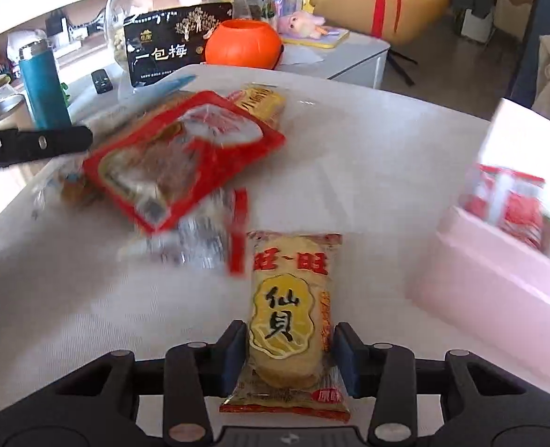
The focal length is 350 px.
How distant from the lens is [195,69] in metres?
0.426

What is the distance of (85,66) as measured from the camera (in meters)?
1.419

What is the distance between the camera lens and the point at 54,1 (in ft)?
4.149

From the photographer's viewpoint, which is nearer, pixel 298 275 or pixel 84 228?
pixel 298 275

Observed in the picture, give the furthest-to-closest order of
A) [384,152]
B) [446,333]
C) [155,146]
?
[384,152]
[155,146]
[446,333]

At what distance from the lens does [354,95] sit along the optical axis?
0.369 meters

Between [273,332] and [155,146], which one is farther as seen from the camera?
[155,146]

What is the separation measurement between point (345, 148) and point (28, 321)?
0.887 ft

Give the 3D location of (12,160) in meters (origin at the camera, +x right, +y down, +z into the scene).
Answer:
(-0.128, -0.033, 0.133)

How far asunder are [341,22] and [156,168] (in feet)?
5.643

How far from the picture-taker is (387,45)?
3.228 ft

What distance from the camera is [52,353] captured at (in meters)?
0.153

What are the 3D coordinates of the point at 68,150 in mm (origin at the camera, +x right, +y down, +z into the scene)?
(-115, -42, 168)

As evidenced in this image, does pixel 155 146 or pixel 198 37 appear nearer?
pixel 155 146

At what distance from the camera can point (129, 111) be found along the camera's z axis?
258 mm

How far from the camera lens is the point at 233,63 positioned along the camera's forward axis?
1.957ft

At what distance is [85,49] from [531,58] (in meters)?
2.341

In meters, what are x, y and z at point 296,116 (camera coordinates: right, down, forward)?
(0.020, -0.104, 0.326)

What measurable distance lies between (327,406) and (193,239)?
0.133 meters

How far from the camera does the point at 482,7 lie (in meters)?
1.288

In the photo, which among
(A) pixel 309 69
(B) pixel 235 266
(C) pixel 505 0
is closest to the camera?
(B) pixel 235 266

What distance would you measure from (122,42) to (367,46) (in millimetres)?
700

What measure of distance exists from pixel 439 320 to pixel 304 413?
100 mm
